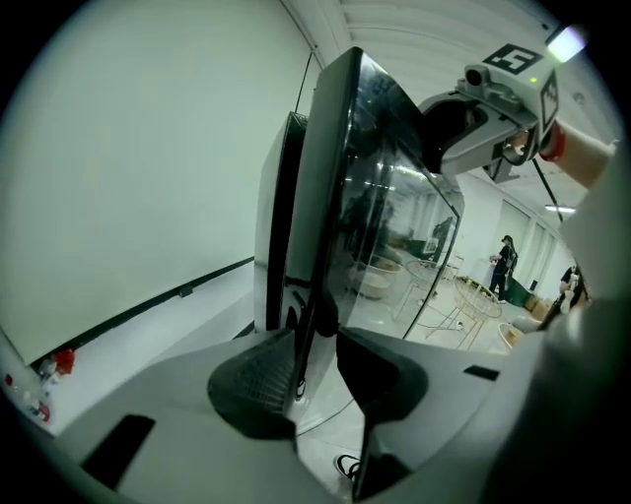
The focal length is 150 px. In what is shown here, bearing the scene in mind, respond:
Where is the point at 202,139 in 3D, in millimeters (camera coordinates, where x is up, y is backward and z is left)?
(538, -494, 522)

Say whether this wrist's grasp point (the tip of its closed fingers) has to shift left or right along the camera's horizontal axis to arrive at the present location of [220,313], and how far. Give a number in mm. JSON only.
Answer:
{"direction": "left", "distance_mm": 505}

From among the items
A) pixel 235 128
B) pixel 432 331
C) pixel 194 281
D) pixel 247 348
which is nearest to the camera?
pixel 247 348

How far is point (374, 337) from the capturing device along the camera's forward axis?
0.252ft

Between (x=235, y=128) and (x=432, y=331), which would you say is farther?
(x=432, y=331)

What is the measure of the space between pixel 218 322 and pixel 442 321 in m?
2.136

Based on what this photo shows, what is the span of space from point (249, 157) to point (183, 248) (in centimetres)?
67.0

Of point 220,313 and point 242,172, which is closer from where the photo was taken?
point 220,313

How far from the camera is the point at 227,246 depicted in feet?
2.834

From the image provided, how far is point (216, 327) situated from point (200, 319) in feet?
0.359

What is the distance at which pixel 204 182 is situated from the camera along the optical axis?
1.968 ft

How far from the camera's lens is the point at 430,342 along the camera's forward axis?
1118mm

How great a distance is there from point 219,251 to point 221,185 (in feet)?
1.265

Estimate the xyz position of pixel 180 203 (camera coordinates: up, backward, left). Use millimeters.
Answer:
(229, -521, 602)

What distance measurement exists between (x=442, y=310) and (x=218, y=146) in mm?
2588

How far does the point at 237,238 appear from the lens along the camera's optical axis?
92.8cm

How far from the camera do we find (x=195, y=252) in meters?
0.661

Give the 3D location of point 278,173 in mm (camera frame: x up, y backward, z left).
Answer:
(77, -130, 34)

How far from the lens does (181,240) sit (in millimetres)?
573

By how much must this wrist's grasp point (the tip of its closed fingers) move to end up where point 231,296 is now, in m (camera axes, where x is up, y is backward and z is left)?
(-0.205, -0.696, 0.504)

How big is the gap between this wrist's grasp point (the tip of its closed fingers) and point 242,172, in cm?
99.0

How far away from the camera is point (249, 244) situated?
3.500ft

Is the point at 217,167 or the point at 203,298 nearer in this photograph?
the point at 217,167

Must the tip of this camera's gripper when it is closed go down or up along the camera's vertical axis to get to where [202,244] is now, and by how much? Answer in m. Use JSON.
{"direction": "up", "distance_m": 0.103}

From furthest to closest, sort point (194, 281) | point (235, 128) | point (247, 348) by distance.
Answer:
point (194, 281)
point (235, 128)
point (247, 348)

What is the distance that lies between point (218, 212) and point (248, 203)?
248mm

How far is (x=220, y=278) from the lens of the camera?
925mm
